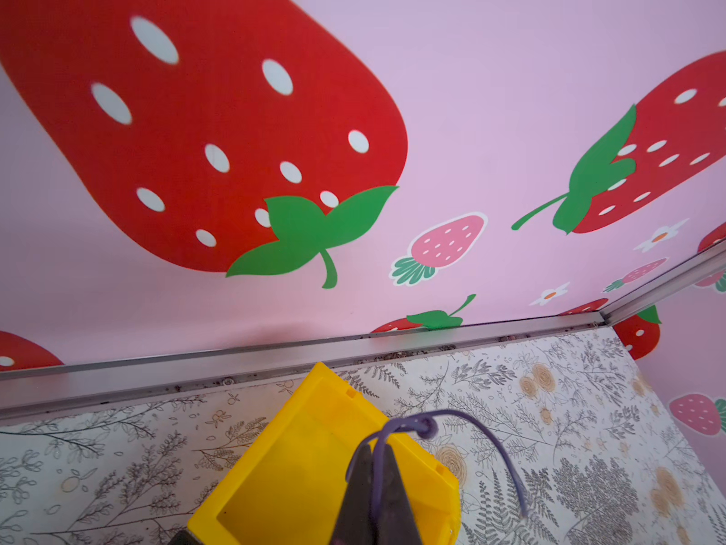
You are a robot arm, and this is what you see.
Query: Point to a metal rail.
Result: (x=283, y=359)
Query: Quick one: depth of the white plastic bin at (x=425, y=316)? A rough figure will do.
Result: I can't tell, because I don't see any white plastic bin.
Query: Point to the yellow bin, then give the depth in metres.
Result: (x=292, y=462), 0.26 m
